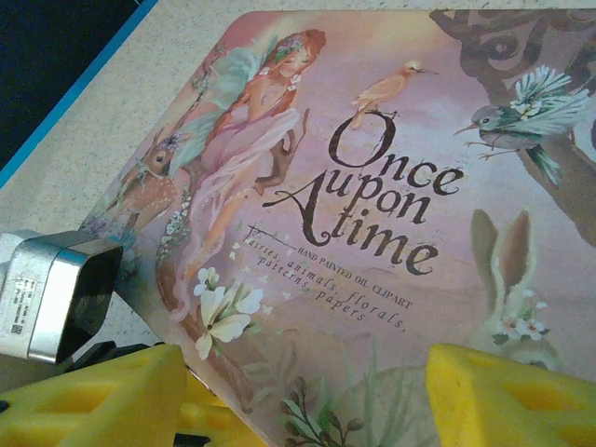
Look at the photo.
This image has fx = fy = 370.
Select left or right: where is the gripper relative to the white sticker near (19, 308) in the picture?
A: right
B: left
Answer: A: right
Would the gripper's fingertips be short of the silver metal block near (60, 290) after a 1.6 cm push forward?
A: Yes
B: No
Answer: A: Yes
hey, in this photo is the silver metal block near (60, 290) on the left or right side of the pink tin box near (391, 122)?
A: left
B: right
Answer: A: left
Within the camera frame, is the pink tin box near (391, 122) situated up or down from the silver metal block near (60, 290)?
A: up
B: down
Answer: A: up
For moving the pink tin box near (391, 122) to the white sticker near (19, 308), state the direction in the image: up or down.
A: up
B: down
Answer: B: down
